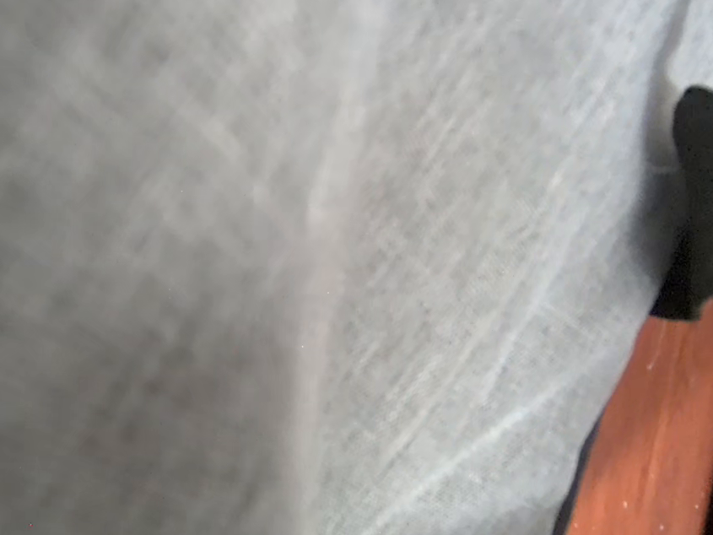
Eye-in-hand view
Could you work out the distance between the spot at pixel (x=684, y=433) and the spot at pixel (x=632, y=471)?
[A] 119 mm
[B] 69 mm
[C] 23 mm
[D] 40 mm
B
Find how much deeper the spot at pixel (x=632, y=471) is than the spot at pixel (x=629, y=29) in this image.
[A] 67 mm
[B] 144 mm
B
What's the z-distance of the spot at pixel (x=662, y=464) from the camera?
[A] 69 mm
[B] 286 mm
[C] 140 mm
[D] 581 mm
B
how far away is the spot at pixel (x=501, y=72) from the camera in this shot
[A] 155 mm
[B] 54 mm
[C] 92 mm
C
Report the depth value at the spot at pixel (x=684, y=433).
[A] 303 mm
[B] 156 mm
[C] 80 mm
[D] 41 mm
A
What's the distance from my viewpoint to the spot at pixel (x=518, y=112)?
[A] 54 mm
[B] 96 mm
B
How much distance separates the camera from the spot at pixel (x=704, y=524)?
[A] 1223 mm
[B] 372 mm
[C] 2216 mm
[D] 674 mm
B
